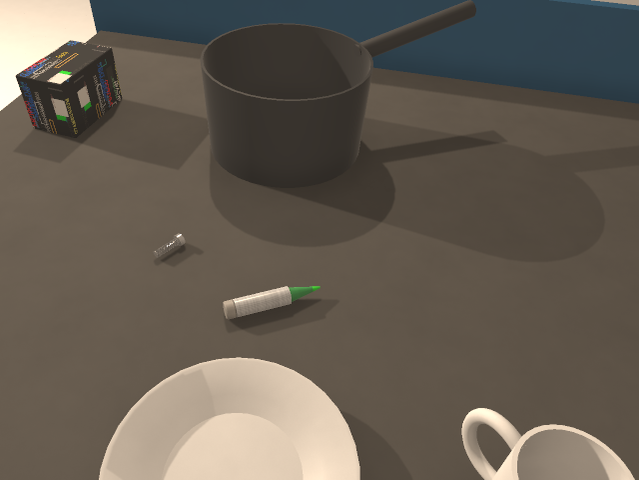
Measured point to point, the box at x=70, y=88 and the pot at x=297, y=71 are 292 millimetres apart.
Measured point to point, the bolt at x=170, y=245 and the marker at x=265, y=301 are 125 millimetres apart.
Measured point to point, the spot at x=365, y=91 and the spot at x=233, y=35 are 194 millimetres apart.
Measured point to point, the spot at x=605, y=207 and the spot at x=41, y=54 are 2601 millimetres apart.
Measured point to point, the spot at x=49, y=101 and the spot at x=276, y=235 are 340 millimetres apart.
Measured from the camera, the box at x=70, y=88 sits behind the bolt at x=170, y=245 by 106 millimetres.
Relative to the camera, the marker at x=265, y=301 sits at a depth of 484 millimetres.
